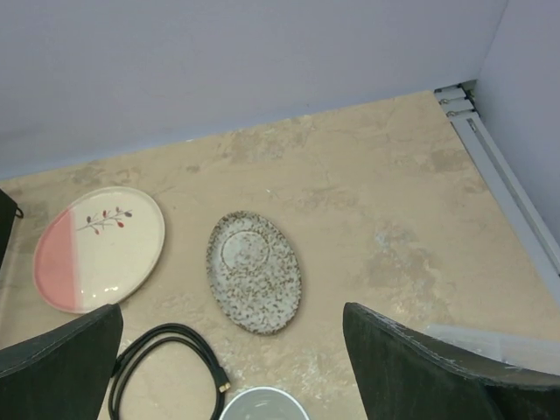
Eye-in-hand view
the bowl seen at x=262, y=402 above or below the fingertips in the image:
below
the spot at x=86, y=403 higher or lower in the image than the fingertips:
lower
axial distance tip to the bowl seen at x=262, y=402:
0.049 m
